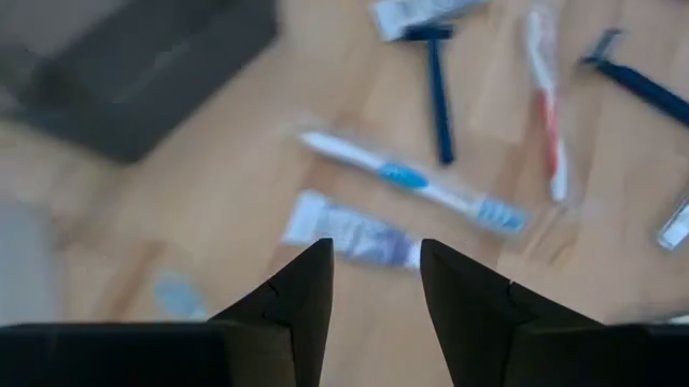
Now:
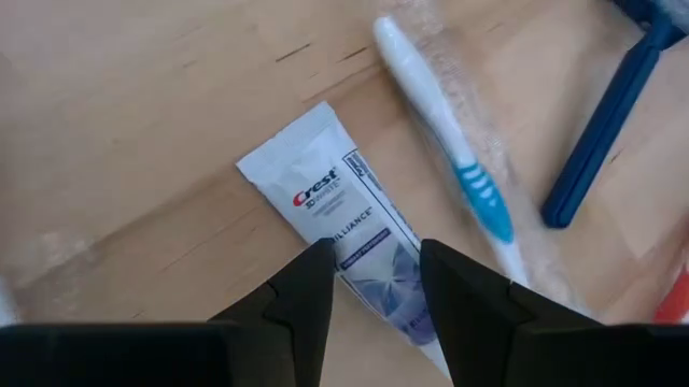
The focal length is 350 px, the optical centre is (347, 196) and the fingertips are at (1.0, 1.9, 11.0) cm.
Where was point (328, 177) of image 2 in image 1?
[322, 219]
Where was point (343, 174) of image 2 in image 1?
[328, 214]
